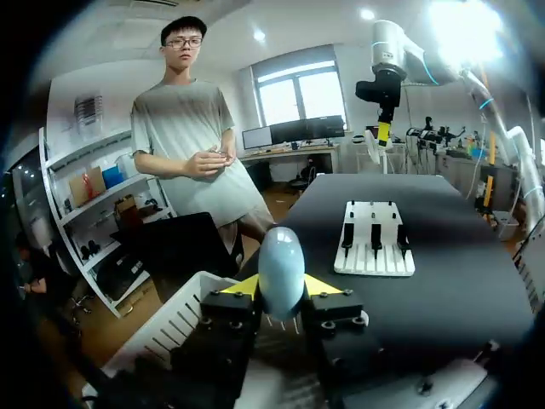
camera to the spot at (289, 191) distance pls 290.9 centimeters
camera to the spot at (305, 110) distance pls 271.3 centimeters
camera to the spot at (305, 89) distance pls 254.2 centimeters
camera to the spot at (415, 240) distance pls 31.3 centimeters
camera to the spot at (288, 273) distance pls 8.7 centimeters
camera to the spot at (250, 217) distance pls 79.9 centimeters
